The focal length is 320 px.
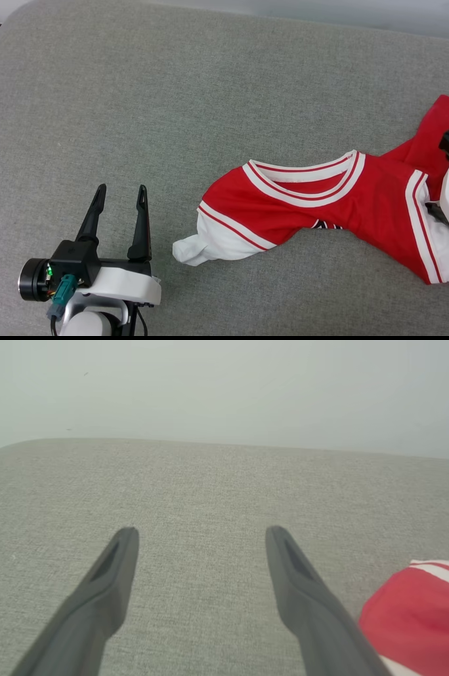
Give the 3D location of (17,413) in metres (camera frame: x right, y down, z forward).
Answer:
(-0.434, -0.200, 0.649)

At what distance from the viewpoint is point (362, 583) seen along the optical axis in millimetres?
223

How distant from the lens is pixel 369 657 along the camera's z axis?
64 millimetres

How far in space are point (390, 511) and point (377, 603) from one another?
124 millimetres

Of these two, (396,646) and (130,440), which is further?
(130,440)

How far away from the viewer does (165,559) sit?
238 millimetres

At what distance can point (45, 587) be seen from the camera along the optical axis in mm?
215

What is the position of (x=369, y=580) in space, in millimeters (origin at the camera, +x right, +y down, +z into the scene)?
(100, 51, 225)

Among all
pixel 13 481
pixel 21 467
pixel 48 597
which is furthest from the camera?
pixel 21 467

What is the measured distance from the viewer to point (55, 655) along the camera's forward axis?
0.059 m

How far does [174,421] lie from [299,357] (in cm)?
25.5

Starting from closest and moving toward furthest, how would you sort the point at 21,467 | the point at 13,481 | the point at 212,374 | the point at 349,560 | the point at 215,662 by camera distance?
the point at 215,662, the point at 349,560, the point at 13,481, the point at 21,467, the point at 212,374

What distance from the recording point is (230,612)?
0.202m

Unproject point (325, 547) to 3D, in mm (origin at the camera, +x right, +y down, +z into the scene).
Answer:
(78, 31, 250)

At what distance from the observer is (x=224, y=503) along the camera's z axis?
11.80 inches

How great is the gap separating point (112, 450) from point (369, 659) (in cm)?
41.2

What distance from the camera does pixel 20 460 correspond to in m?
0.392

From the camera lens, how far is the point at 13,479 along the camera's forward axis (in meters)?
0.345

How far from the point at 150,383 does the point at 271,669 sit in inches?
21.56

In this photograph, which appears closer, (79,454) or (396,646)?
(396,646)

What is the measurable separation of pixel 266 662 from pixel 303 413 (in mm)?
504

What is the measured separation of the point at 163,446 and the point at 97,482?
0.420 feet

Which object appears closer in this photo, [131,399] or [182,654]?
[182,654]
